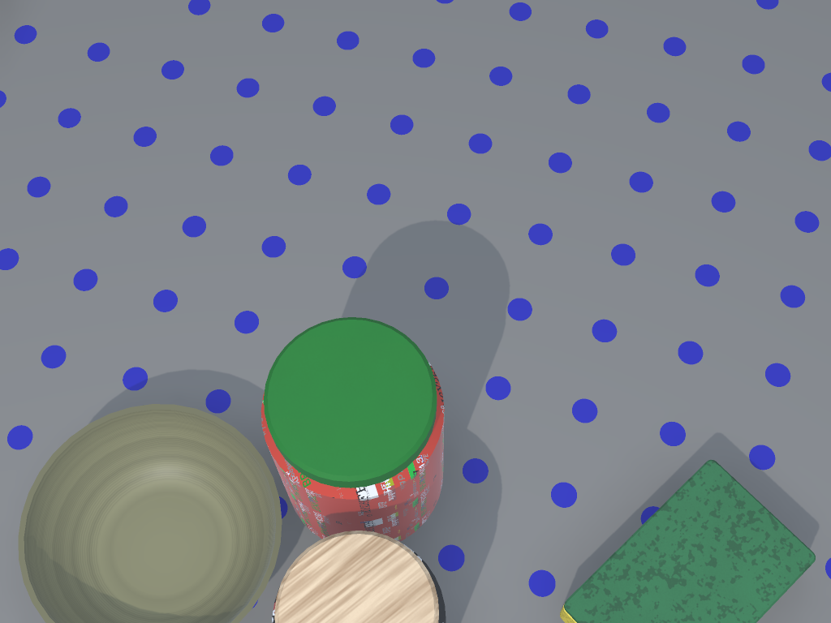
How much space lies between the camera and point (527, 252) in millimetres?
761

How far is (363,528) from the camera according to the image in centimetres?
64.2

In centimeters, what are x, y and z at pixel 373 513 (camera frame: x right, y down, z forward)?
(-2.0, 9.6, 61.8)

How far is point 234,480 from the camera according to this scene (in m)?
0.696

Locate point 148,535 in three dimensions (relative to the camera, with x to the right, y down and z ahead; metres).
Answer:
(-0.142, 0.120, 0.696)

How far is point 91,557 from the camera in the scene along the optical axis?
2.262 feet

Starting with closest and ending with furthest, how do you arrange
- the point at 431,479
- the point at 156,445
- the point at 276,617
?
the point at 276,617 → the point at 431,479 → the point at 156,445

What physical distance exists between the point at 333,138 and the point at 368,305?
11.3 centimetres

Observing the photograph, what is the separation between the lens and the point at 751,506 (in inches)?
26.34

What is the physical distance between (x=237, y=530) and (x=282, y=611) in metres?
0.127

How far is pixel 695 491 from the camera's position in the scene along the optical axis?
0.673 meters

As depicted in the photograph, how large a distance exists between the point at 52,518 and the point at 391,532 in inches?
7.02

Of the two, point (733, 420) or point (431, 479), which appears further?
point (733, 420)

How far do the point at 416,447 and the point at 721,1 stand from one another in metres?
0.406

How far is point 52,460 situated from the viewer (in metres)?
0.673

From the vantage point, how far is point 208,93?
0.806m

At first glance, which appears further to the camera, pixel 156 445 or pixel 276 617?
pixel 156 445
